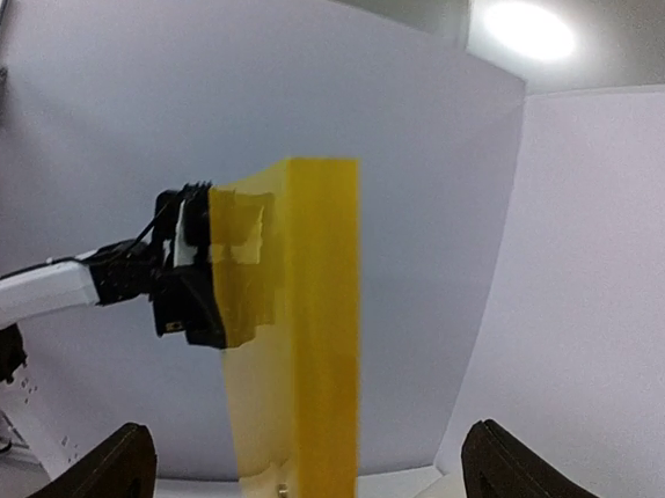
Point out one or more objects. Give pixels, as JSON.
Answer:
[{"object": "folder", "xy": [298, 338]}]

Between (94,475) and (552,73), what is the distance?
95.0cm

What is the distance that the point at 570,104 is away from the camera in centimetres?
67.2

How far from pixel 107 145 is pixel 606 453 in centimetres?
95.8

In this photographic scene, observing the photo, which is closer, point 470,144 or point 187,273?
point 187,273

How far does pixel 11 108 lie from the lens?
0.458 m

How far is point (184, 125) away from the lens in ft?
1.866

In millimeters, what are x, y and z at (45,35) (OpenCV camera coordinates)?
(-448, -339, 450)

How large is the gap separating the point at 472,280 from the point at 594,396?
0.366m

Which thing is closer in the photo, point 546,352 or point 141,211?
point 141,211

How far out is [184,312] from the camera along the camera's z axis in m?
0.328

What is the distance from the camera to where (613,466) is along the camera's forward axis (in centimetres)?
48.4

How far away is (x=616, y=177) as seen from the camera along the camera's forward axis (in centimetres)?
57.1

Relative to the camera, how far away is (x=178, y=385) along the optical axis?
65.3 cm

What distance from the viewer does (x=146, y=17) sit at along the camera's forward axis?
504 mm

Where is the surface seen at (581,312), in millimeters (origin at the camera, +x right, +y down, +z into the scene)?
(450, 114, 621)

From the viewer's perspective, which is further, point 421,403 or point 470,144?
point 421,403

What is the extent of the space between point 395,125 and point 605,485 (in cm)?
74.5
